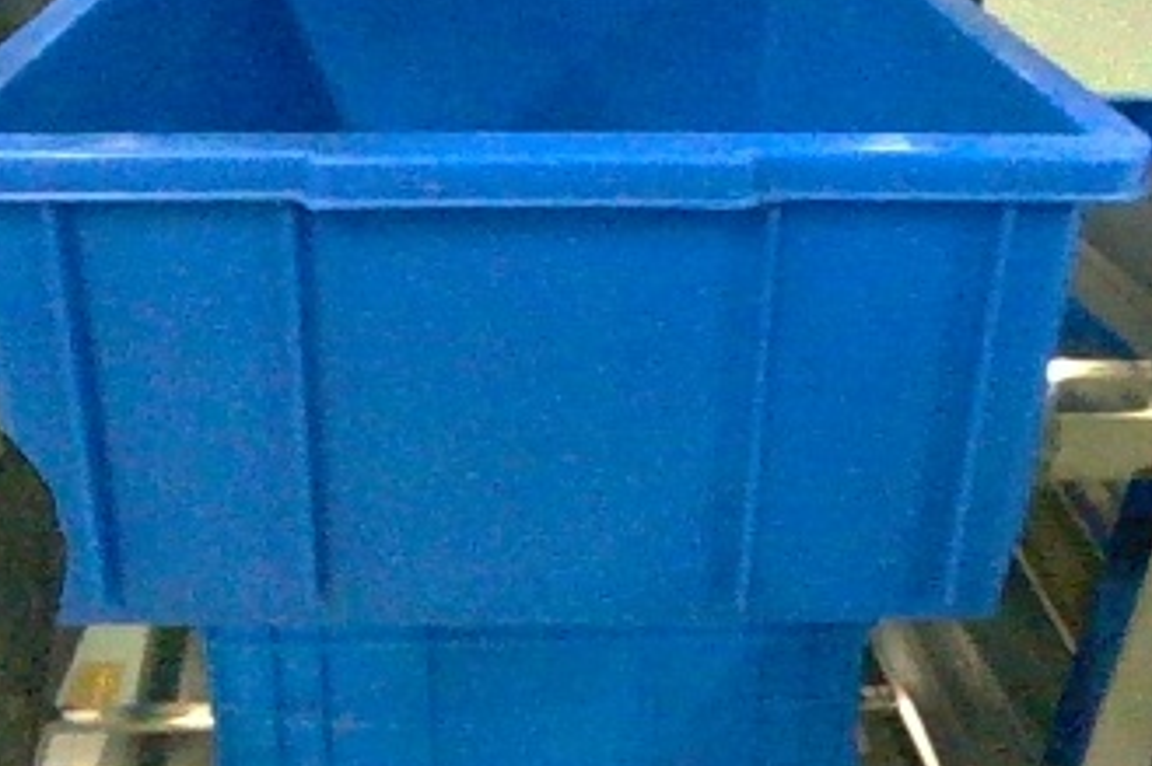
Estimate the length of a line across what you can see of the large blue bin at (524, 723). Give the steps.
Physical span ≈ 39.6 cm
Endpoints: (219, 726), (856, 721)
Span in the image = √((856 - 219)² + (726 - 721)²) = 637 px
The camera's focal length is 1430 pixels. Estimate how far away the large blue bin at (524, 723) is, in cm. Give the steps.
Depth = focal length · physical span / span in the image = 1430 · 39.6 / 637 = 88.9 cm
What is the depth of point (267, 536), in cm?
44.0
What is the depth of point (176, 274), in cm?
40.0
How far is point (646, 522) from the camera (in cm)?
44.4
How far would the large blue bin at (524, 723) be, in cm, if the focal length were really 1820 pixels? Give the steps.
Depth = focal length · physical span / span in the image = 1820 · 39.6 / 637 = 113.1 cm
